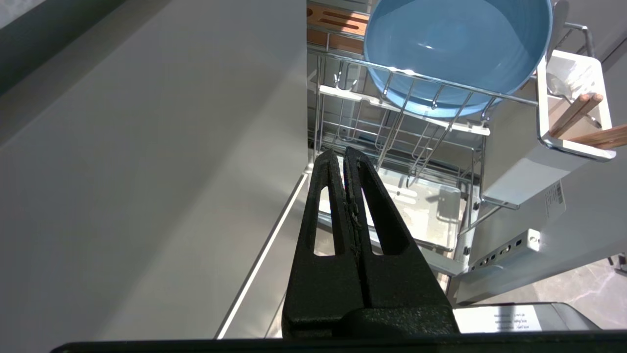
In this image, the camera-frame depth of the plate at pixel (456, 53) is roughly 0.414 metres.
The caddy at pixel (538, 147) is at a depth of 0.365 metres.
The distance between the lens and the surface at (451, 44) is 0.411 metres.
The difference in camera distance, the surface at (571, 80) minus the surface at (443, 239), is -0.271 metres.
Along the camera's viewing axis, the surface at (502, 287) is 0.561 metres out.
